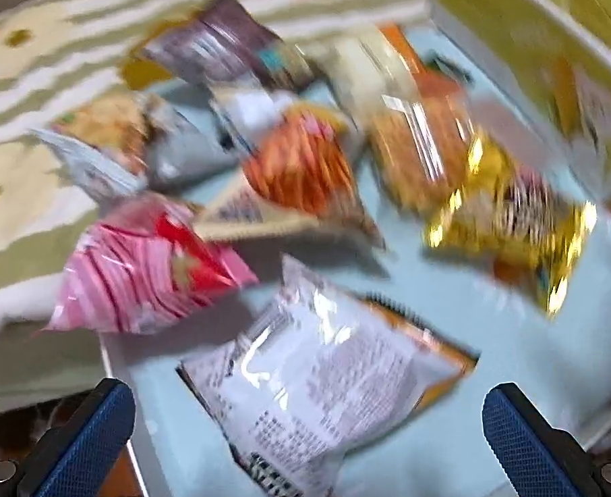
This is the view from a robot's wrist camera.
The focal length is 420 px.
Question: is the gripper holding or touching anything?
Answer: no, it doesn't look like the gripper is holding anything.

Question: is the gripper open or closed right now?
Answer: the gripper is open, with its two fingers wide apart.

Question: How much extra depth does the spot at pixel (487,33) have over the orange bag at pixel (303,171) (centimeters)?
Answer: Close to 13.7 cm.

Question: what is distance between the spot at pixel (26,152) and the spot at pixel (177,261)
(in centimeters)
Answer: Looks like 57.8 cm.

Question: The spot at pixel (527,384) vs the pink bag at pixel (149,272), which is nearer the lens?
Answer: the pink bag at pixel (149,272)

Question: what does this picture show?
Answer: a bunch of small, colorful snack packets sit on a light blue surface next to a striped cloth, with two dark gripper fingers at the bottom corners.

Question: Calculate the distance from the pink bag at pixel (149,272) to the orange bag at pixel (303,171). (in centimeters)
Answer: approx 9.5 cm

